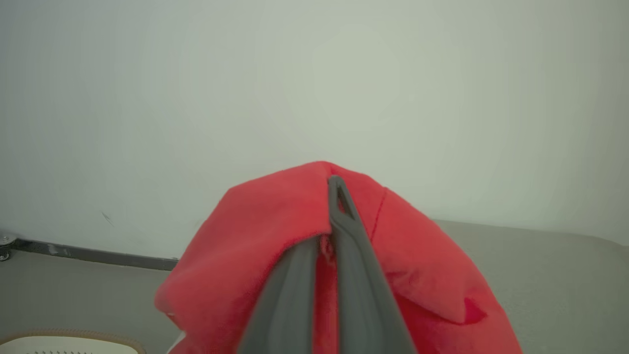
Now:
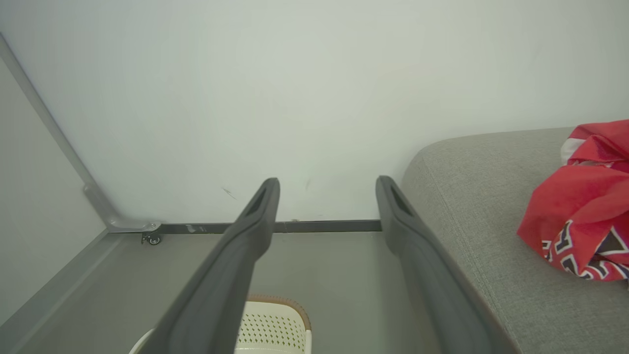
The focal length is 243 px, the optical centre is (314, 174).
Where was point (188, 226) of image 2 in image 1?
[50, 246]
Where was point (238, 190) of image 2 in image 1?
[119, 217]
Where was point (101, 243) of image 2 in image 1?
out of view
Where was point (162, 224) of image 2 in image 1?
[18, 239]
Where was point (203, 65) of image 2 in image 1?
[112, 91]
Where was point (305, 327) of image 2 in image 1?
out of view
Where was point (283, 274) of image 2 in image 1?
[144, 316]
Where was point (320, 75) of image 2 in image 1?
[225, 131]
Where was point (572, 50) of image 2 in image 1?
[412, 163]
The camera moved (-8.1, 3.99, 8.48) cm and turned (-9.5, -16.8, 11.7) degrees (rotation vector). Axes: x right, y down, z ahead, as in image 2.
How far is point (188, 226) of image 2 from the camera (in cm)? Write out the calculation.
Match in image 1: (50, 246)
Lens distortion: too large to triangulate
Depth ≈ 87.5 cm
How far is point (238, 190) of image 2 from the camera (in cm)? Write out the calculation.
Match in image 1: (119, 217)
Lens distortion: too large to triangulate
Depth ≈ 75.2 cm
